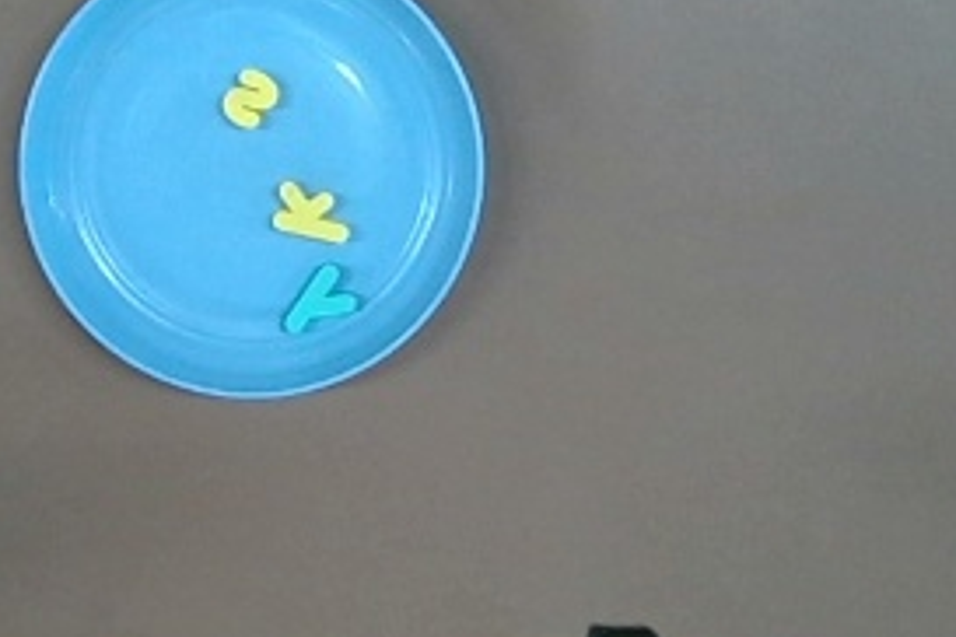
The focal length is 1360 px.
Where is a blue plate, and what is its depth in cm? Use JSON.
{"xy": [162, 155], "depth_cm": 59.5}
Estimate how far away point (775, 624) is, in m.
0.605
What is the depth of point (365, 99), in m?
0.591
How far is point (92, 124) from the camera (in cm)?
59.0
